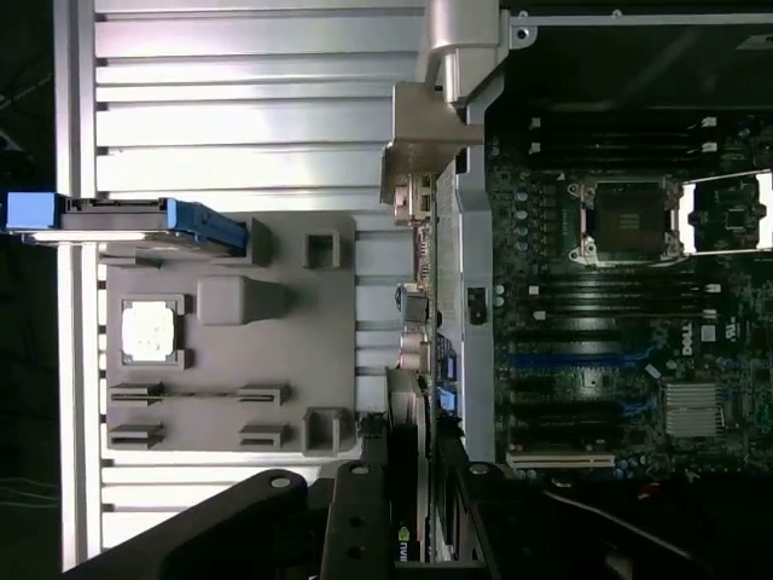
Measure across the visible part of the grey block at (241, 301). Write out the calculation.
Real size ≈ 2.8 cm
Opposite edges: (241, 276), (241, 324)
Size in the image = 324 − 276 = 48 px
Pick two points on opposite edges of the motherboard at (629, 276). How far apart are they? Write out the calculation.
Real size ≈ 30.4 cm
Opposite edges: (629, 115), (629, 477)
Size in the image = 477 − 115 = 362 px
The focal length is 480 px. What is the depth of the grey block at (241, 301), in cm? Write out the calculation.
Depth = focal length × real size ÷ size in the image = 480 × 2.8 ÷ 48 = 28.0 cm
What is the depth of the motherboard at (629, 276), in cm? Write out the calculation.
Depth = focal length × real size ÷ size in the image = 480 × 30.4 ÷ 362 = 40.3 cm
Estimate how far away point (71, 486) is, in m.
0.420
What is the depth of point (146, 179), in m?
0.421
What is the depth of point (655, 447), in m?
0.396
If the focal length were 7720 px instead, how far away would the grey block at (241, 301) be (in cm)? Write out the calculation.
Depth = focal length × real size ÷ size in the image = 7720 × 2.8 ÷ 48 = 450.3 cm
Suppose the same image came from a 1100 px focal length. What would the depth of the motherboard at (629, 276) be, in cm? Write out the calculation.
Depth = focal length × real size ÷ size in the image = 1100 × 30.4 ÷ 362 = 92.4 cm
